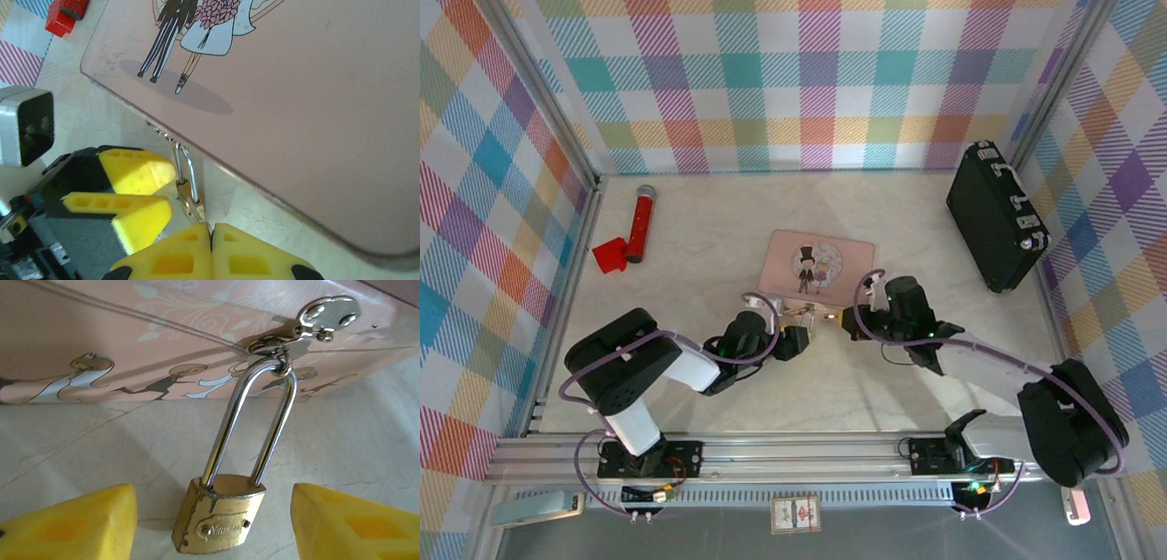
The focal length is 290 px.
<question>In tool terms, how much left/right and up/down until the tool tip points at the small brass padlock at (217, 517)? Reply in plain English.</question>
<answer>The gripper is lined up with the small brass padlock at (217, 517) once it moves 0.1 centimetres right and 1.0 centimetres down.</answer>
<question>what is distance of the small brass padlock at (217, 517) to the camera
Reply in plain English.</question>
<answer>In camera coordinates, the small brass padlock at (217, 517) has a depth of 9.8 centimetres.</answer>
